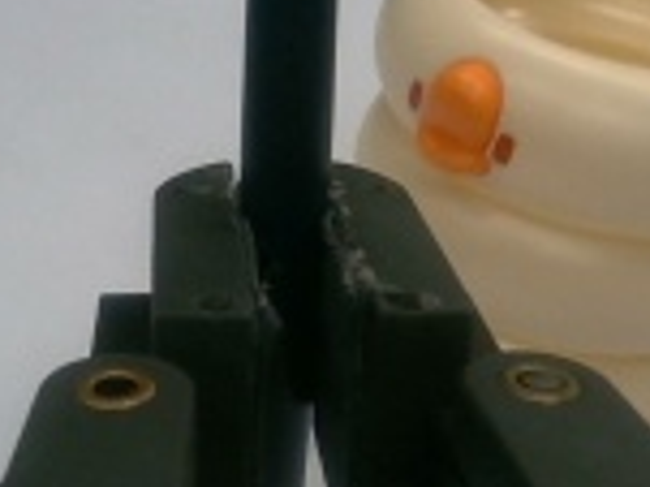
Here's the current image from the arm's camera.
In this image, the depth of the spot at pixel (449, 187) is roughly 20.1 cm.
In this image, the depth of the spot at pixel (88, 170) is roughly 30.0 cm.
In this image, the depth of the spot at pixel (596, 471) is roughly 6.7 cm.
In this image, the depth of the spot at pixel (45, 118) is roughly 32.0 cm.
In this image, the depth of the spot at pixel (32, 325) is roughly 24.4 cm.
